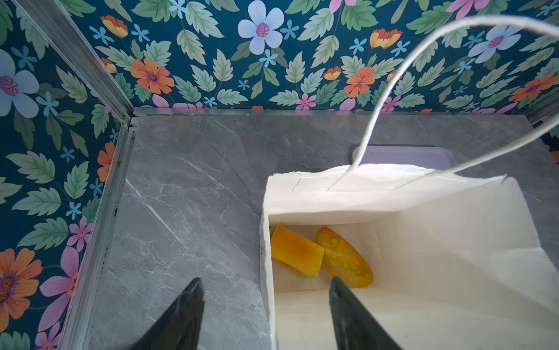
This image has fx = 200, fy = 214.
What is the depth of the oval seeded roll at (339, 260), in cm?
35.0
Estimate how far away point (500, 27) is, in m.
0.39
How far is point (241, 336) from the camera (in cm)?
33.4
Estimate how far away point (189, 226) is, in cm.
39.5
